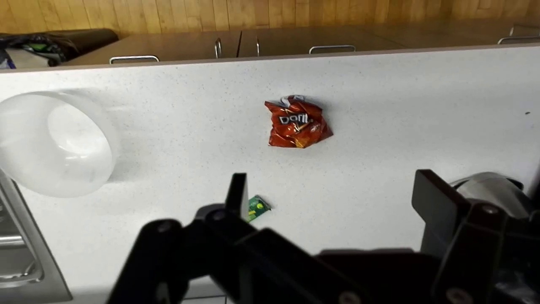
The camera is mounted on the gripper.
Am I right that the spot at pixel (274, 214) is closer to the camera than the spot at pixel (377, 108), or not?
no
Which is the closer of the two, the spot at pixel (436, 221) or the spot at pixel (225, 24)?
spot at pixel (436, 221)
How far is the spot at pixel (485, 138) from where the picture was taken, in m? Digits only.
0.672
How far does the spot at pixel (274, 214) sit from the spot at pixel (411, 121), in m? Digits only.
0.367
Is the gap between the camera and the spot at pixel (411, 121) smaller than 0.3 m?
no
Compute the depth of the spot at pixel (32, 283) in camera coordinates. In m, please. Digits only.
0.777
I want to know how far the spot at pixel (436, 221) is from the spot at pixel (377, 108). In m, please. Digits only.
0.523
